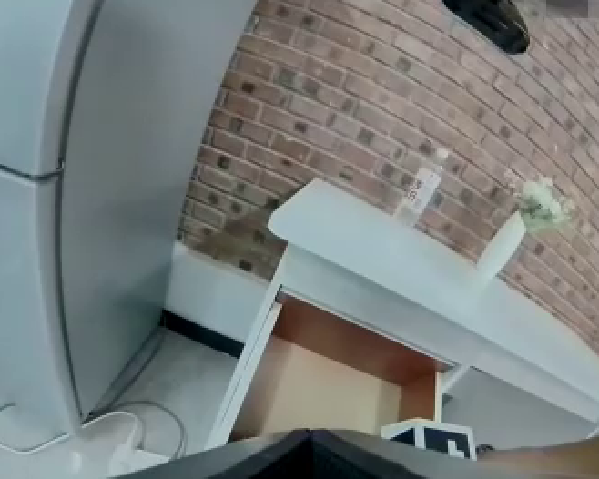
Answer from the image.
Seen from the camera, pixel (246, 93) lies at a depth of 768 mm.
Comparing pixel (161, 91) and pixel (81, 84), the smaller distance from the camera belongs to pixel (81, 84).
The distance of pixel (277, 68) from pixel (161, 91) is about 387 mm.
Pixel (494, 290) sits 568 mm from the camera.
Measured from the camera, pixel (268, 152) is 813 mm away.
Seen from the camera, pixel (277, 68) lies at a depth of 740 mm.
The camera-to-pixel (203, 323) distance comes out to 963 mm.
